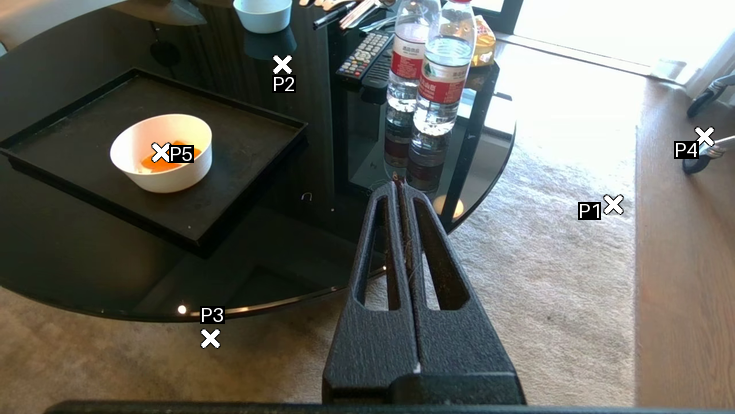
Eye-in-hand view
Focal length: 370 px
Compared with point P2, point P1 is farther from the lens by 396mm.
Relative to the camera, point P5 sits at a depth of 512mm.
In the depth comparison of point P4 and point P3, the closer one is point P3.
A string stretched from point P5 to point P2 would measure 299mm.
